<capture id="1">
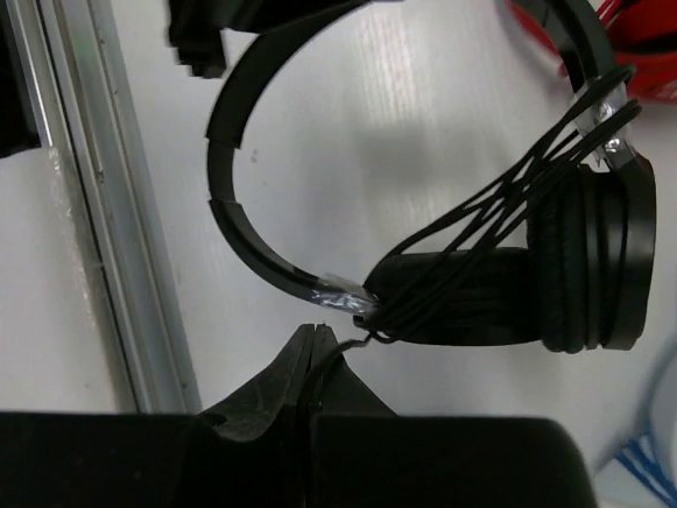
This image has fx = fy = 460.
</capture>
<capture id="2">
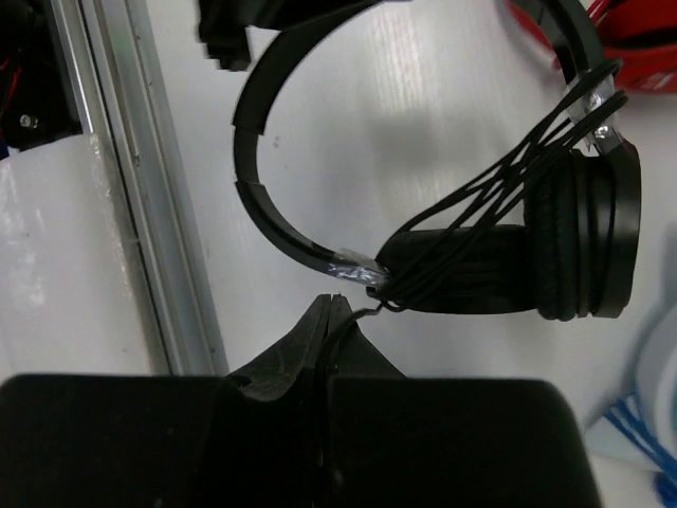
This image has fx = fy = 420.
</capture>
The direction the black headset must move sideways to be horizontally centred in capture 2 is left.
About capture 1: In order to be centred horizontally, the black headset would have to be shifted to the left.
